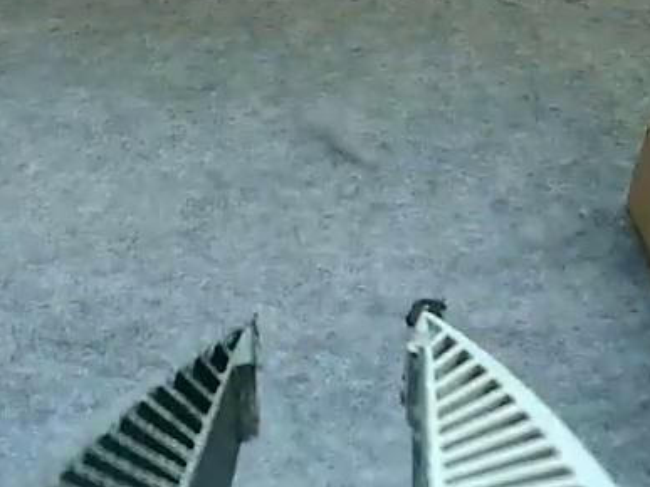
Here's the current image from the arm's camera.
* **depth at point (617, 373):** 9.5 inches
* **estimated 3D distance, point (534, 447) to point (587, 343):** 6.4 inches
* **point (587, 343) camera distance:** 9.8 inches
